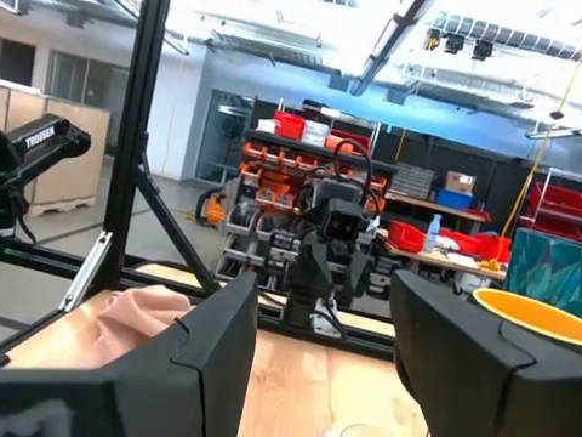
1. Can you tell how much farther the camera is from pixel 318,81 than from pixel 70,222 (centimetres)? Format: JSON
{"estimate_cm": 151}
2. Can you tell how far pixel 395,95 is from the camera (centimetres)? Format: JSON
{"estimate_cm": 496}
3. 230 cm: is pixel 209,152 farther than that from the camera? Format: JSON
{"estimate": true}
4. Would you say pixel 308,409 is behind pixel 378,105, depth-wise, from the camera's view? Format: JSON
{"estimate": false}
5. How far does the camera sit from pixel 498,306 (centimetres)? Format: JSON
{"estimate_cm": 30}
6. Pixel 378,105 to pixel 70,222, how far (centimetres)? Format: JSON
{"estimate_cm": 375}
